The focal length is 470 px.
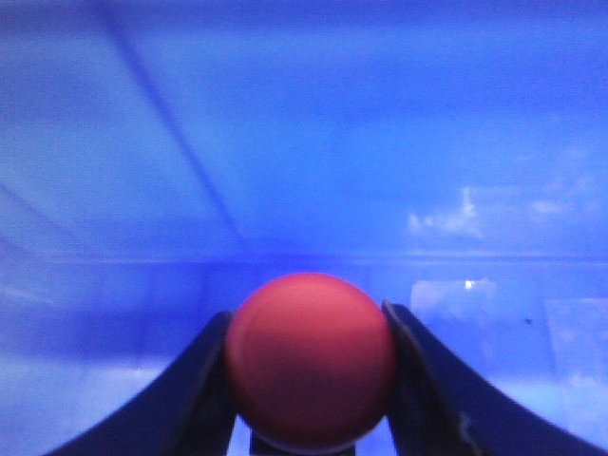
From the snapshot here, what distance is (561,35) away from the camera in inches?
3.53

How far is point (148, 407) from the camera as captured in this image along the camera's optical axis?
0.245ft

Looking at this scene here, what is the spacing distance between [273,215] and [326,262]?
0.137 feet

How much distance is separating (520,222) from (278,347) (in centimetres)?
10.5

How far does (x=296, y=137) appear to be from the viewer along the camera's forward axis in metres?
0.120

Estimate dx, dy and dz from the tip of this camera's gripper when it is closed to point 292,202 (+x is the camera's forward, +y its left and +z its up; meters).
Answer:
(0.036, 0.006, 0.037)

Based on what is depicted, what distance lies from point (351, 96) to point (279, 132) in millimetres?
22

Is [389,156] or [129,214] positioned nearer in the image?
[389,156]

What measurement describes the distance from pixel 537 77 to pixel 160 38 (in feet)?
0.257

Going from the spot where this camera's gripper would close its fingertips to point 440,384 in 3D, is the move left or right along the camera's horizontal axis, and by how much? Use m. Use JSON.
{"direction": "right", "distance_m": 0.020}

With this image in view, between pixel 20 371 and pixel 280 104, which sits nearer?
pixel 280 104

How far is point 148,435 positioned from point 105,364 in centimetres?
13.4

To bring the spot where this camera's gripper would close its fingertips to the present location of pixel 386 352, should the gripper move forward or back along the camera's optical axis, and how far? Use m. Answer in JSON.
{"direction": "back", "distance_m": 0.020}

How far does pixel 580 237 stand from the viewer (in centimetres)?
17.0

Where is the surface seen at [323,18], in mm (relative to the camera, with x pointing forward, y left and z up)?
(88, -4, 37)

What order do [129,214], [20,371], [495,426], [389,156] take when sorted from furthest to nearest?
[20,371] → [129,214] → [389,156] → [495,426]

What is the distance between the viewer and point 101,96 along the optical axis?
4.32 inches

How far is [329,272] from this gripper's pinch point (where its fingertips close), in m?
0.076

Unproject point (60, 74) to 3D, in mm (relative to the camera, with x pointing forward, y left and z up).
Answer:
(104, 53, 31)

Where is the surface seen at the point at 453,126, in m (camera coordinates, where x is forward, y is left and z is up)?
(0.115, -0.037, 0.022)

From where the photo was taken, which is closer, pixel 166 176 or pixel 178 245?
pixel 166 176

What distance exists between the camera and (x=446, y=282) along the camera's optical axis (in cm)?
18.6

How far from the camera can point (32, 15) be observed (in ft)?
0.296

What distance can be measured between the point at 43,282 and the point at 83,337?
31 mm

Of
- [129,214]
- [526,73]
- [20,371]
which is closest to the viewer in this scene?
[526,73]

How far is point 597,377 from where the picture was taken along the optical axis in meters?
0.168

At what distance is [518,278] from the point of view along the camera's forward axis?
18.4cm
